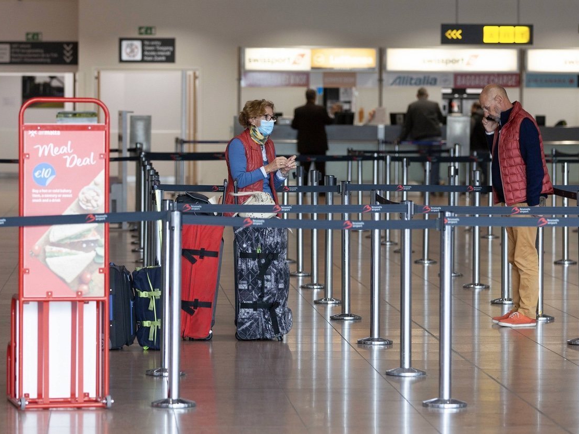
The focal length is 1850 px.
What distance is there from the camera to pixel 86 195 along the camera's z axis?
7.87m

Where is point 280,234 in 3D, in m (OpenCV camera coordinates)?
(-0.05, 0.10, 10.76)

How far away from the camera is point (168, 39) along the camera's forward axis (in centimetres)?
3723

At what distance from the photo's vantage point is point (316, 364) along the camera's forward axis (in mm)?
9577

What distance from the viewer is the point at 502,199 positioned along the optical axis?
1206cm

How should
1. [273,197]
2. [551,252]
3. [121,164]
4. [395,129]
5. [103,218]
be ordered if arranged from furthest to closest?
[395,129] → [121,164] → [551,252] → [273,197] → [103,218]

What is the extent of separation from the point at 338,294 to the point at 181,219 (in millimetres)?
6413

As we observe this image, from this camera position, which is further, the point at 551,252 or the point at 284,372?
the point at 551,252

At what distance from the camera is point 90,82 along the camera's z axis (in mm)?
37468

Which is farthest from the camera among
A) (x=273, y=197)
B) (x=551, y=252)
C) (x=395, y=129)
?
(x=395, y=129)

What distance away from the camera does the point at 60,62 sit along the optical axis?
42420 millimetres

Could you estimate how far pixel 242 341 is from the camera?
10.7 metres

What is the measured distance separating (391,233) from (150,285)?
11928mm

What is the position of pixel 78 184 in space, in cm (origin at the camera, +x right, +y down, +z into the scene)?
(-89, -14, 786)

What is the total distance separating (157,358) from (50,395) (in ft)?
6.10

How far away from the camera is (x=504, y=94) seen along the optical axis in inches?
458

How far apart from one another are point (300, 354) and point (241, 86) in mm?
27862

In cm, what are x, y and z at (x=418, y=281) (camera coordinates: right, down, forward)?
(106, 53, 1526)

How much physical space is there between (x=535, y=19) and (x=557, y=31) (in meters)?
0.55

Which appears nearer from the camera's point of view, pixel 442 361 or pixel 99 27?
pixel 442 361

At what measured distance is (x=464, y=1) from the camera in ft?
123

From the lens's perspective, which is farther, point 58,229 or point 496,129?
point 496,129

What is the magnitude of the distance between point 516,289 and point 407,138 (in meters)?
21.0
